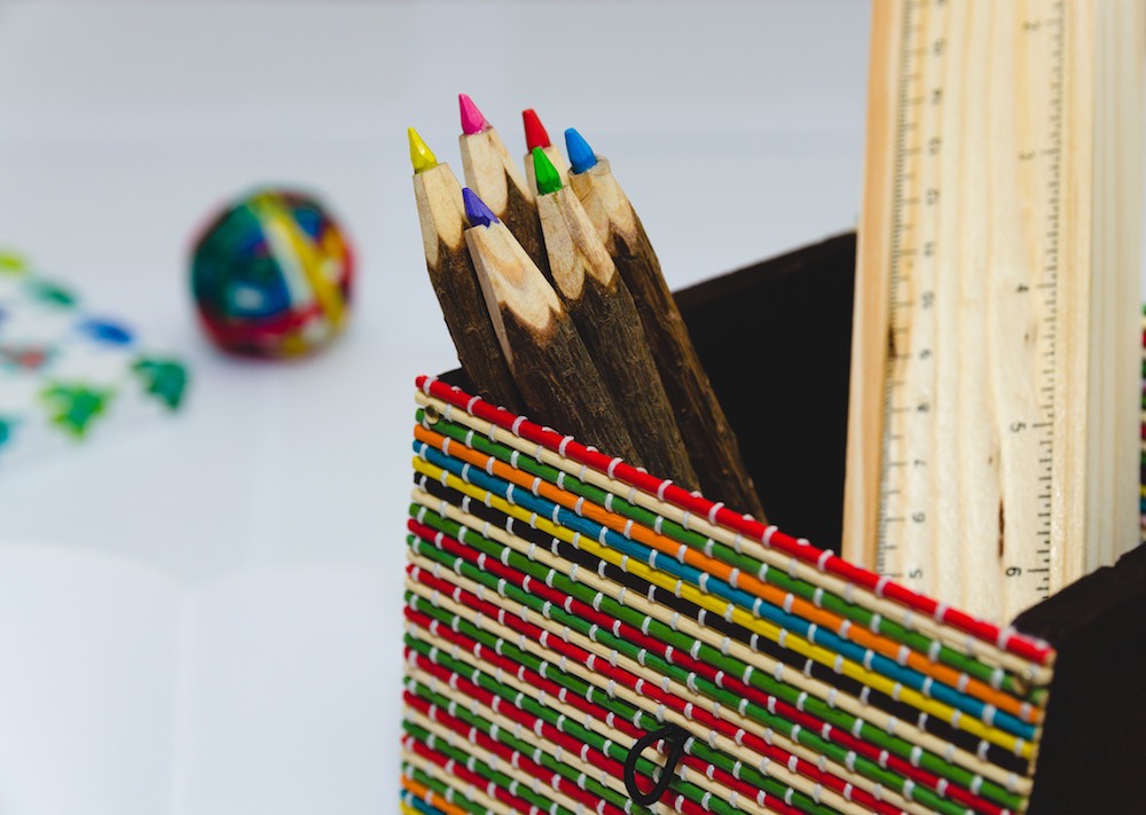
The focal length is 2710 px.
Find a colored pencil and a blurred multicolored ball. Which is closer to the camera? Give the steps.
Colored pencil: pixel (665, 331), depth ≈ 48.3 cm
Blurred multicolored ball: pixel (273, 275), depth ≈ 72.4 cm
Depths: 48.3 < 72.4
Closer to the camera: colored pencil
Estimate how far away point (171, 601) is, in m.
0.60
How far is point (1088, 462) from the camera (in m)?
0.49
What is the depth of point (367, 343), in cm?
77.3
